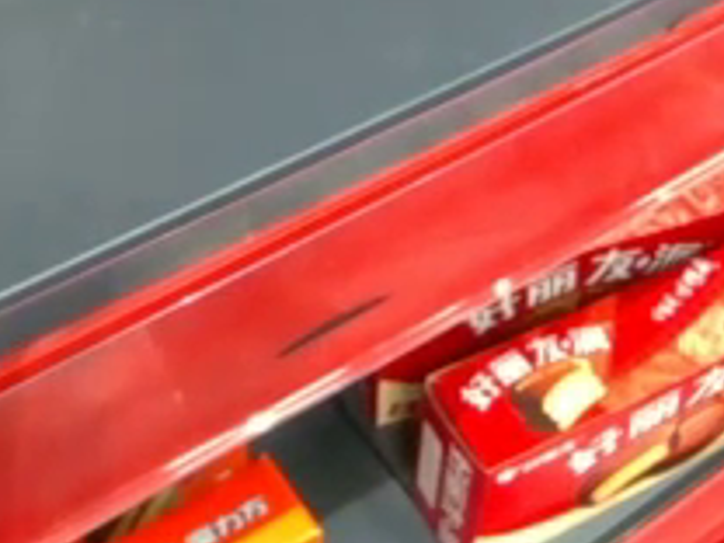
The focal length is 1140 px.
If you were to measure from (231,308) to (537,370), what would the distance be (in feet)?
1.18

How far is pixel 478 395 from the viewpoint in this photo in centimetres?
54.7

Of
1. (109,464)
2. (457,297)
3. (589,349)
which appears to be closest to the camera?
(109,464)

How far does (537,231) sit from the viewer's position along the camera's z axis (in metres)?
0.25

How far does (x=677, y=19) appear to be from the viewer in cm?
26.2

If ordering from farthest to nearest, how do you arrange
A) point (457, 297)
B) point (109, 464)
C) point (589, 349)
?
point (589, 349) → point (457, 297) → point (109, 464)

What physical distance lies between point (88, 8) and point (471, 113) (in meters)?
0.09

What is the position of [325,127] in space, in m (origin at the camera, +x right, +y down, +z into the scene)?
(-0.008, -0.029, 0.228)

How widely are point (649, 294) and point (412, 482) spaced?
15.5cm

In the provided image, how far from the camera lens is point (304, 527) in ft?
1.42

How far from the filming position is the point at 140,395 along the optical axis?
0.21 m

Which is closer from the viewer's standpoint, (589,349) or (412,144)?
(412,144)

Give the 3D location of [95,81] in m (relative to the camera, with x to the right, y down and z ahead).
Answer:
(-0.056, -0.039, 0.234)

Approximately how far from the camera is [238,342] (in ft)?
0.72

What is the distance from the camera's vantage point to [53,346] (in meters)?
0.20

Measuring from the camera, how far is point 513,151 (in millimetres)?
241

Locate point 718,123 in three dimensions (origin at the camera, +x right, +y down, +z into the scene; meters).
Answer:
(0.083, -0.035, 0.273)

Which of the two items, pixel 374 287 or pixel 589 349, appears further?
pixel 589 349

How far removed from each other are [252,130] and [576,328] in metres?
0.37

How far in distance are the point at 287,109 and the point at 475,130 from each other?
3.9cm

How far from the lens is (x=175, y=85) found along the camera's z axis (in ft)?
0.77

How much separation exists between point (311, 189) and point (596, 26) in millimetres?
78

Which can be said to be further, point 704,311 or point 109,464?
point 704,311
